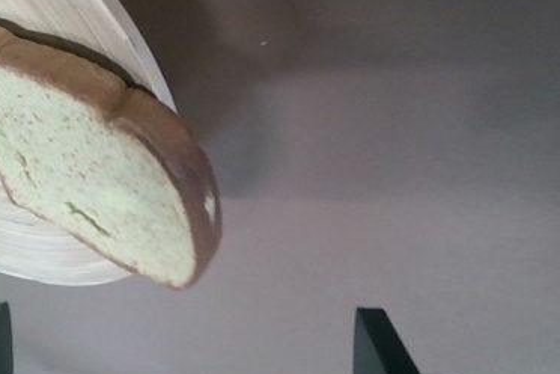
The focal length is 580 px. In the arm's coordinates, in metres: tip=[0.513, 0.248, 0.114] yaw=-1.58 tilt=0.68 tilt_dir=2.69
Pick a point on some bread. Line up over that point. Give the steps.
Bread: pixel (91, 154)
Going straight down, the gripper lands at: (288, 77)
Error right in the image ≈ -0.067 m
Error up in the image ≈ -0.015 m
Image right, in the arm's axes = (cos(yaw), sin(yaw)) = (cos(-1.58), sin(-1.58)) = (-0.009, -1.000)
Image up, in the arm's axes = (-sin(yaw), cos(yaw)) = (1.000, -0.009)
Move = error right · image right + error up · image up = -0.067 · (-0.009, -1.000) + (-0.015) · (1.000, -0.009) = (-0.014, 0.067) m
Target = tip + move = (0.513, 0.248) + (-0.014, 0.067) = (0.499, 0.315) m
Distance to move = √((-0.014)² + 0.067²) = 0.068 m
Lined up before the move (within 0.02 m)? 0.068 ≥ 0.02, so no
